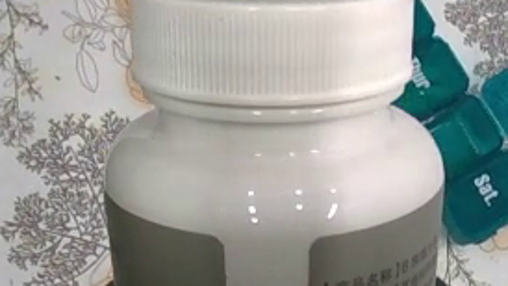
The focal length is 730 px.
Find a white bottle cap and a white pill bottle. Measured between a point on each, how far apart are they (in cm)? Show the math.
White bottle cap: pixel (221, 36), depth ≈ 8.5 cm
White pill bottle: pixel (275, 194), depth ≈ 9.0 cm
Difference across the image ≈ 1.9 cm
Depth difference = 9.0 - 8.5 = 0.5 cm
Straight-line distance = sqrt(difference across the image^2 + depth difference^2) = sqrt(1.9^2 + 0.5^2) = 2.0 cm
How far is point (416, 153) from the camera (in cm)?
10.0
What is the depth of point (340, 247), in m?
0.091
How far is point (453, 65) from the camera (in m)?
0.315
